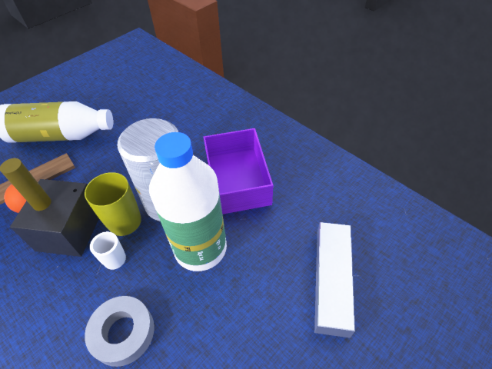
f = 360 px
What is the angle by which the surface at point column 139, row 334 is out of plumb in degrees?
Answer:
90 deg
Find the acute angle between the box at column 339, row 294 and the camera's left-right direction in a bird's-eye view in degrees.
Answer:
82 deg
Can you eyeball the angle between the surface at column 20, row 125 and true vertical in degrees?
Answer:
34 deg
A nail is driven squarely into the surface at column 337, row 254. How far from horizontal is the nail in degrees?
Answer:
90 deg
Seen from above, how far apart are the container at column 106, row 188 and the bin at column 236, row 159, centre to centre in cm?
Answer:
15.9 centimeters
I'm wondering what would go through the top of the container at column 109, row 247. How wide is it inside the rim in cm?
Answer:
2.4 centimeters
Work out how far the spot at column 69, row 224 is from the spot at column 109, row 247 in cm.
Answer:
5.3 centimeters
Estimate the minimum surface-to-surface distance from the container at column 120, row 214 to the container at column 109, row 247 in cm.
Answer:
1.4 centimeters
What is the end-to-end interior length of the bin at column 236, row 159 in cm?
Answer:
10.0 centimeters
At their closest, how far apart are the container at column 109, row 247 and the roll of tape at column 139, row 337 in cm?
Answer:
4.2 centimeters
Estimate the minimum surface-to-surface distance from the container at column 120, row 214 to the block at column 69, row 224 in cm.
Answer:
1.1 centimeters
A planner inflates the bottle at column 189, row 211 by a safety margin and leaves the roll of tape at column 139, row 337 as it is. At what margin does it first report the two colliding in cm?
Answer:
6.0 centimeters
